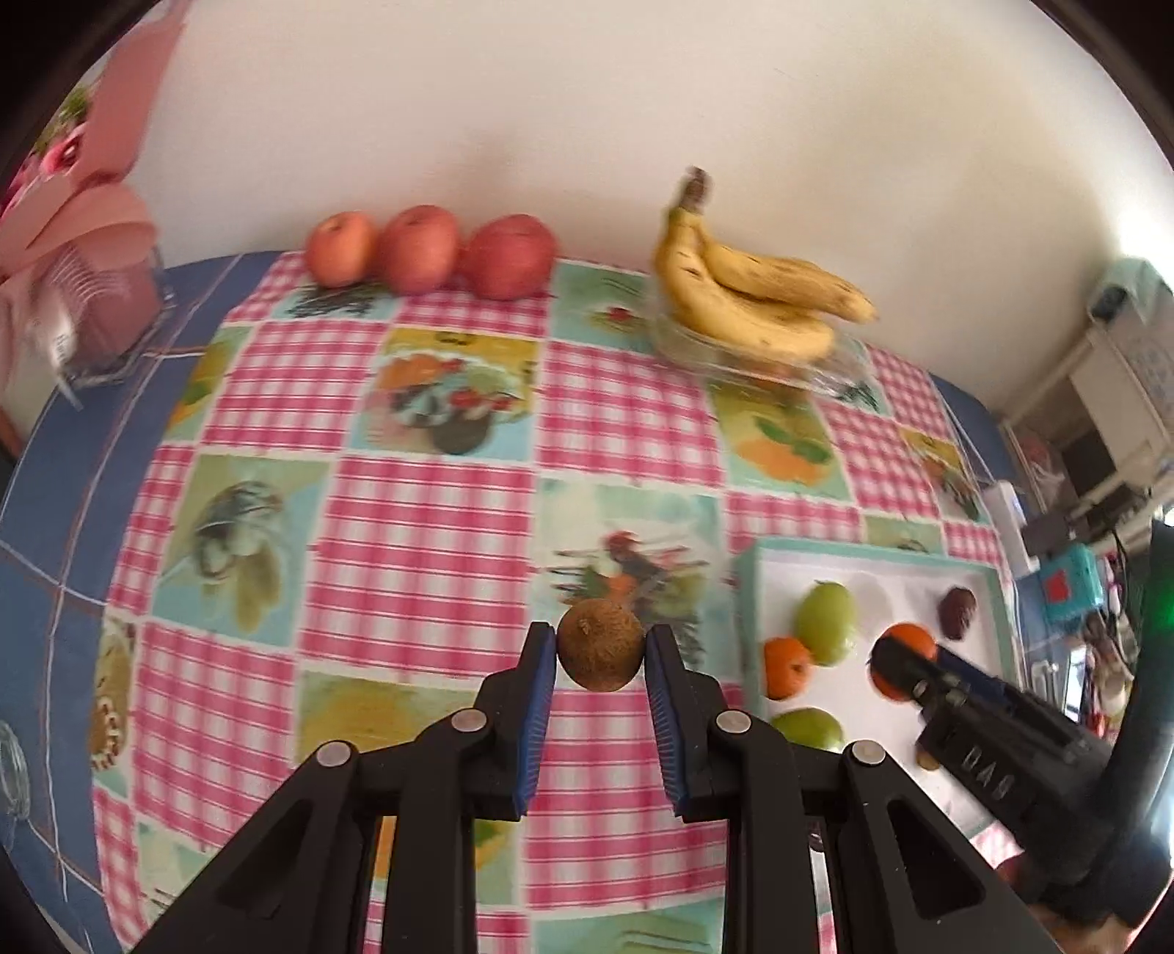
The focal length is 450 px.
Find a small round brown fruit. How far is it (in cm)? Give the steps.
Position in the image: (601, 637)
Edges: (600, 599), (600, 690)
Span in pixels = 690 - 599 = 91 px
Real span ≈ 2.5 cm
Distance from the camera = focal length * real span / span in pixels = 450 * 2.5 / 91 = 12.4 cm
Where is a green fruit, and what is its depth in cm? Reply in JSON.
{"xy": [825, 617], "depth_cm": 22.7}
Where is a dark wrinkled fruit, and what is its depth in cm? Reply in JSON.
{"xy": [955, 610], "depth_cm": 26.9}
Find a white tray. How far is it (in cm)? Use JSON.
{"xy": [894, 584], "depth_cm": 29.0}
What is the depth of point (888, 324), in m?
0.43
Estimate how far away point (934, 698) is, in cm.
13.2
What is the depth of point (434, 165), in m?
0.29
